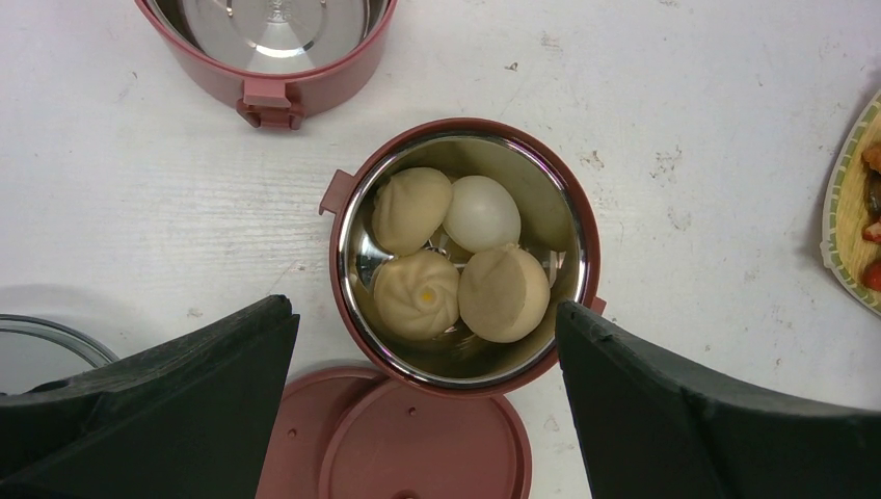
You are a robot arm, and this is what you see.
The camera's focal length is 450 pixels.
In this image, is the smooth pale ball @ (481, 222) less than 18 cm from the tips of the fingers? yes
